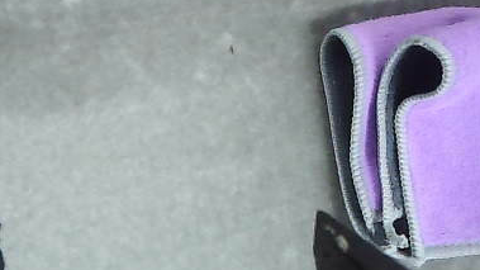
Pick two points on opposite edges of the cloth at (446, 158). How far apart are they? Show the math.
True span ≈ 12.3 cm
Edge pixels: (429, 11), (458, 253)
Apparent span = √((458 − 429)² + (253 − 11)²) = 244 px
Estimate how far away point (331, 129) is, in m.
0.29
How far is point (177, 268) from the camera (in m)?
0.26
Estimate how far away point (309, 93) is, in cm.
29.0
